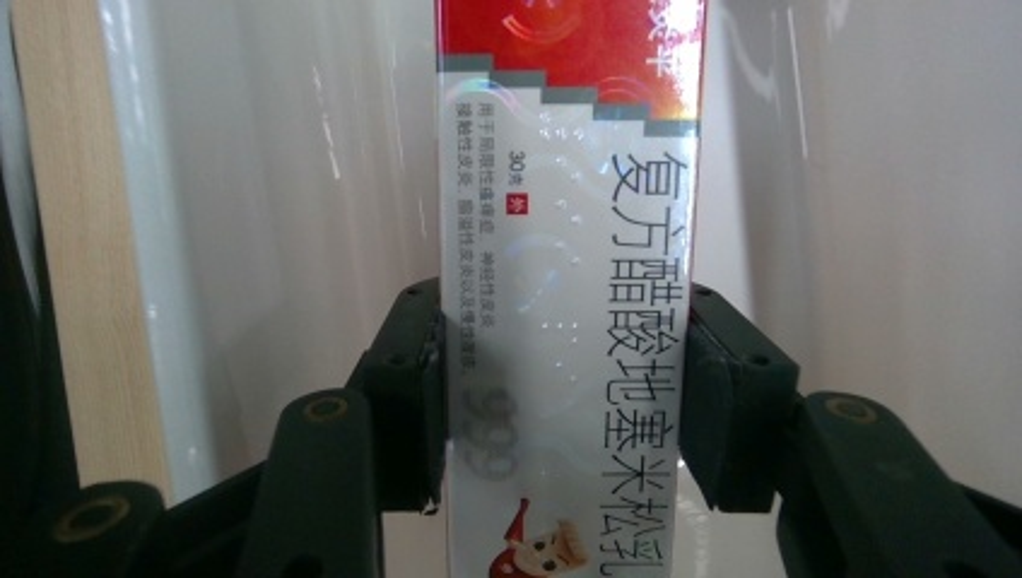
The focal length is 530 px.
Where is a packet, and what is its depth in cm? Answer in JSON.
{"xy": [572, 73], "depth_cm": 7.6}
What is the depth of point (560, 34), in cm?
7.5
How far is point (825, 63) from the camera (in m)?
0.196
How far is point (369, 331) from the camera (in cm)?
20.2
